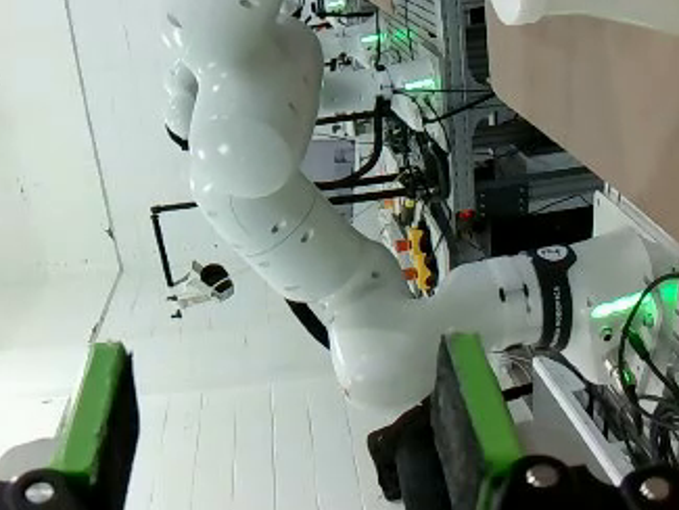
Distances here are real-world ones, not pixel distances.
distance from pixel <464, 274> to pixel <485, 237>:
1.62m
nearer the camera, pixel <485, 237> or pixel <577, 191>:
pixel <577, 191>
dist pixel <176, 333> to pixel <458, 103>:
2.70m
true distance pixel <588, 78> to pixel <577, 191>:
1.53m
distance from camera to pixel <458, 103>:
1.89m
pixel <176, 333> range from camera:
4.15m
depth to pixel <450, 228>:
2.10m
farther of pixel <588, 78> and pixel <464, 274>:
pixel <464, 274>
